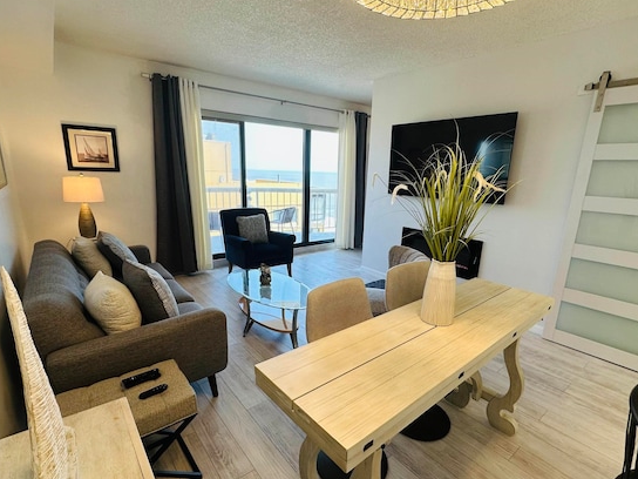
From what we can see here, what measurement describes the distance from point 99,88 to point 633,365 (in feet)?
18.3

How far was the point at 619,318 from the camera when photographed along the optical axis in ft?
7.99

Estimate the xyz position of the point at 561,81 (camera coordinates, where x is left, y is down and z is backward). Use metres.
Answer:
(-2.02, -1.30, -2.66)

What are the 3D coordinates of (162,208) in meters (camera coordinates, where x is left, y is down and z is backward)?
(1.92, -0.37, -4.00)

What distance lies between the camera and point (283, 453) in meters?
1.60

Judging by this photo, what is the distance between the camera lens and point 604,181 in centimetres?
244

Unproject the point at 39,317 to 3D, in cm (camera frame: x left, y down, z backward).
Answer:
(125, 35, -145)

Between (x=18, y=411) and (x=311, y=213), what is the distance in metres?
4.64

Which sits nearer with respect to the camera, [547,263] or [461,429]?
[461,429]

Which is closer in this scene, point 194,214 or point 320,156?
point 194,214

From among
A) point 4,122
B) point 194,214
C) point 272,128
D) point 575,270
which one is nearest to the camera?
point 575,270

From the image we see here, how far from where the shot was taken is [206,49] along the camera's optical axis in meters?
3.33

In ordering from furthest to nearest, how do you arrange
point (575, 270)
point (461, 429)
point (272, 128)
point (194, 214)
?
point (272, 128) → point (194, 214) → point (575, 270) → point (461, 429)

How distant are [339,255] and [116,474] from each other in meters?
4.79

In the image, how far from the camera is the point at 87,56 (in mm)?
3486

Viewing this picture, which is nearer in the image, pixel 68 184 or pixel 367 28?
pixel 367 28

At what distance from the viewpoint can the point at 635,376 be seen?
228cm

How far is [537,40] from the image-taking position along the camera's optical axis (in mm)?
2746

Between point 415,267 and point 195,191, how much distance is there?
10.7 ft

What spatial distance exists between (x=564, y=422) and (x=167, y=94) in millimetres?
4728

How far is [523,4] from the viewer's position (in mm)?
2201

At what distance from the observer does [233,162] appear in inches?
189

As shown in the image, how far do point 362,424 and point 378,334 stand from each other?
0.52 meters
